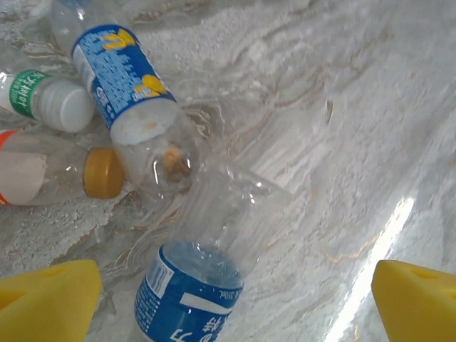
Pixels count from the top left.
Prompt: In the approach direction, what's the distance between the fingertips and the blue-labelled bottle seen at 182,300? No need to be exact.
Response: 4 cm along the approach axis.

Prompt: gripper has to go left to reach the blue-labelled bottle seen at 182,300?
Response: Yes.

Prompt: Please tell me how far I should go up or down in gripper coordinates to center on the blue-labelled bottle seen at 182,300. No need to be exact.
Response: Move the gripper 7 cm down.

